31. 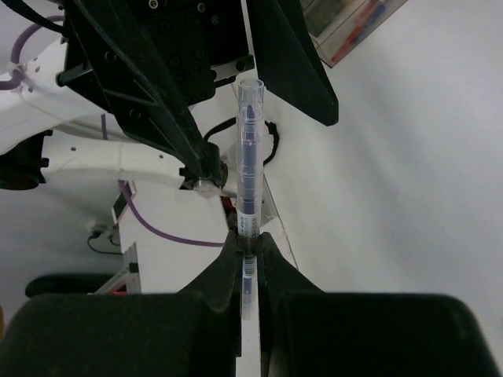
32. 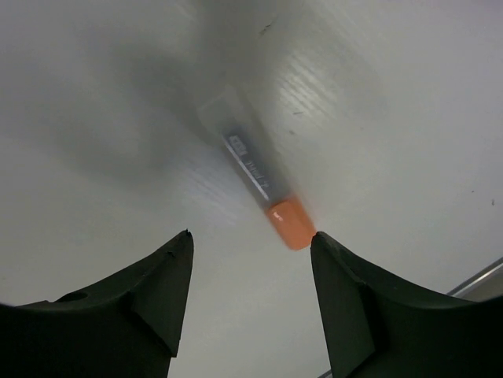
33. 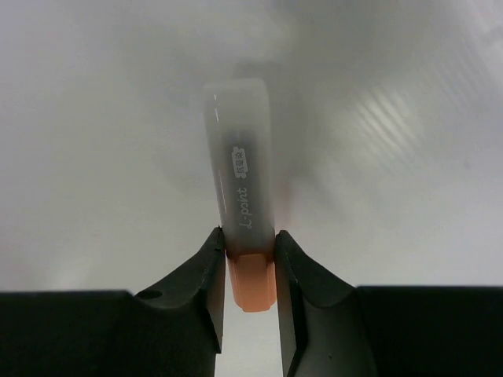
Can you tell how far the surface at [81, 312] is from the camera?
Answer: Around 3.3 centimeters.
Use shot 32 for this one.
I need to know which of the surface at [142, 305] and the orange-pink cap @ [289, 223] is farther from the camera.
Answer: The orange-pink cap @ [289, 223] is the more distant one.
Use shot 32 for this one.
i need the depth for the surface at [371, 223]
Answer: I'd say 22.7 centimeters.
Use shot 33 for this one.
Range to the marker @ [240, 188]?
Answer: Around 12.3 centimeters.
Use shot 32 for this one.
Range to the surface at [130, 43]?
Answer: Somewhere near 14.9 centimeters.
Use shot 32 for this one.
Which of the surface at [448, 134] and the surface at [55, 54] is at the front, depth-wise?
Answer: The nearer one is the surface at [55, 54].
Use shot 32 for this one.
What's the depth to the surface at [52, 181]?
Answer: I'd say 18.4 centimeters.
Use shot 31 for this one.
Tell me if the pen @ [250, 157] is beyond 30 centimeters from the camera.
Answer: no
